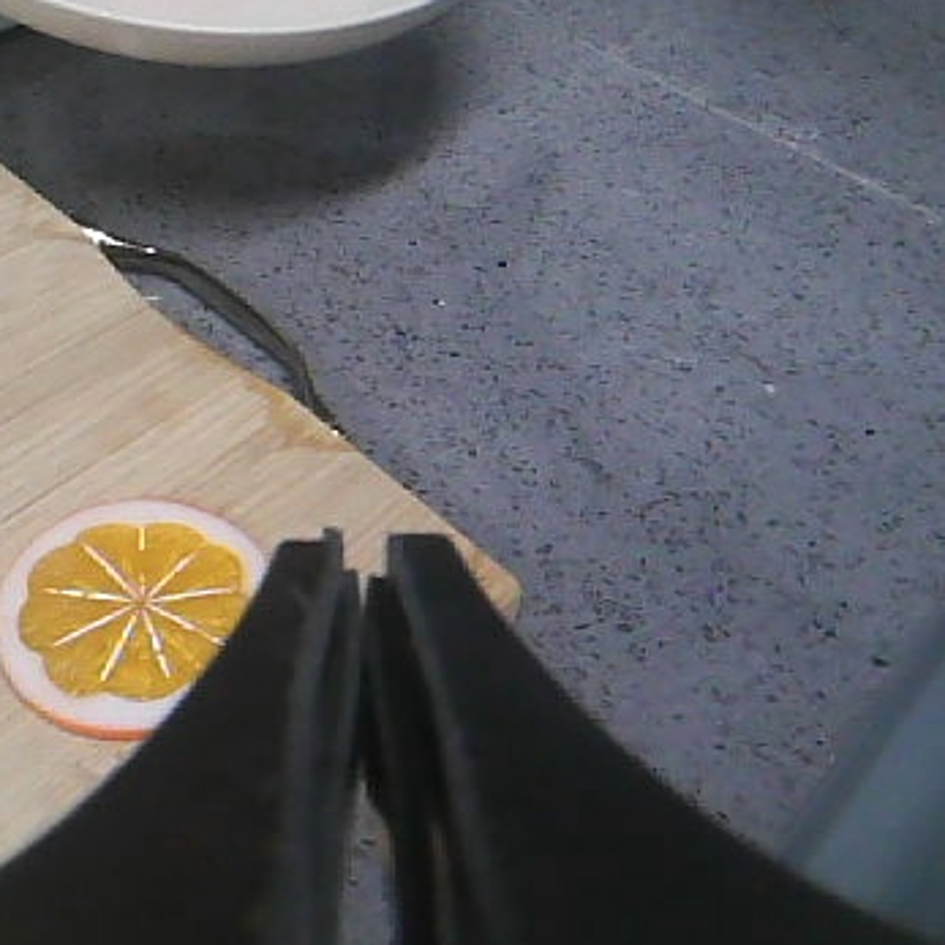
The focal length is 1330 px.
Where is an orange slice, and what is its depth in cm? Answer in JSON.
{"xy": [121, 605], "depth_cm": 27.9}
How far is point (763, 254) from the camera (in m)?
0.411
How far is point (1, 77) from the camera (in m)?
0.453
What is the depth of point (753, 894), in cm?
6.4
